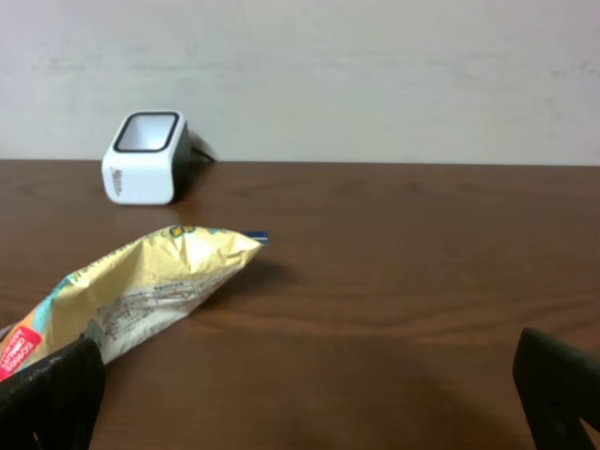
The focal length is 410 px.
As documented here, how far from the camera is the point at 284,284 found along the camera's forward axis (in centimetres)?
37.4

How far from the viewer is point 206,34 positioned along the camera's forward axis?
53.5 cm

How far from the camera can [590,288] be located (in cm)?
35.4

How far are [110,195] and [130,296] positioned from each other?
0.26 meters

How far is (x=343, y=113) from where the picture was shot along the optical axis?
22.61 inches

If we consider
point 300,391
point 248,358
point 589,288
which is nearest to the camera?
point 300,391

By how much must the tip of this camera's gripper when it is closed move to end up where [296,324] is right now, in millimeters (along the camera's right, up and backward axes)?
(-2, -46, -235)

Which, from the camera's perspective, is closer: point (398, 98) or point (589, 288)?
point (589, 288)

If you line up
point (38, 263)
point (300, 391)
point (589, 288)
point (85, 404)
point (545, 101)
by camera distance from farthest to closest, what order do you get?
point (545, 101)
point (38, 263)
point (589, 288)
point (300, 391)
point (85, 404)

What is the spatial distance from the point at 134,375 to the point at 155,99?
42.3 centimetres

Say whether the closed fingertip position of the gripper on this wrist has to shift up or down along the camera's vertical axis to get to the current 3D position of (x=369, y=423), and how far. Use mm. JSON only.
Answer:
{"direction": "down", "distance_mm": 91}

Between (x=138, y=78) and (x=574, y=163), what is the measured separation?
639 mm

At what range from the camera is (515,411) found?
0.26 metres

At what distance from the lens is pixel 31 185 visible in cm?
57.0

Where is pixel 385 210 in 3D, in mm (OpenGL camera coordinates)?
(101, 17, -480)

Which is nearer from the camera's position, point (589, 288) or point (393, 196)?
point (589, 288)

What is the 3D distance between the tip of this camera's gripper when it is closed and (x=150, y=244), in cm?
21.8

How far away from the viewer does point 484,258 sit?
1.298ft

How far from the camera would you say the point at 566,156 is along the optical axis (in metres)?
0.58

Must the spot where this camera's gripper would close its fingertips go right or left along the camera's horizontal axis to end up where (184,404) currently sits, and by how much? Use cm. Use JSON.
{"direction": "left", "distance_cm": 7.8}

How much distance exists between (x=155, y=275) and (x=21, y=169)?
1.574ft

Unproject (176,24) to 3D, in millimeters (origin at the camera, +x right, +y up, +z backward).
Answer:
(-162, 265, -531)

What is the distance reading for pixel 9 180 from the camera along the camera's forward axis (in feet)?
1.92

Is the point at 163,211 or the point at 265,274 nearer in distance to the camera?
the point at 265,274

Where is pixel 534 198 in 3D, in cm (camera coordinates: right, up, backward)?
(28.9, 3.3, -49.6)

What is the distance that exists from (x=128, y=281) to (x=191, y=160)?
0.38 metres

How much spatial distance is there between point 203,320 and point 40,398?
271mm
